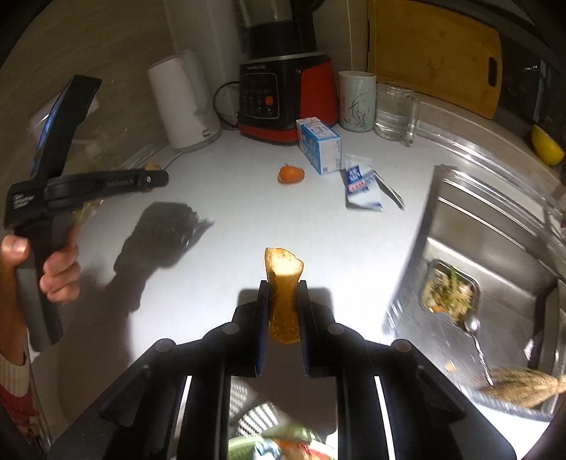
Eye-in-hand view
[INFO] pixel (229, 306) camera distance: 0.223 meters
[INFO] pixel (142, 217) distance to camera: 0.348 meters
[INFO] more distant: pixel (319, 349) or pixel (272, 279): pixel (272, 279)
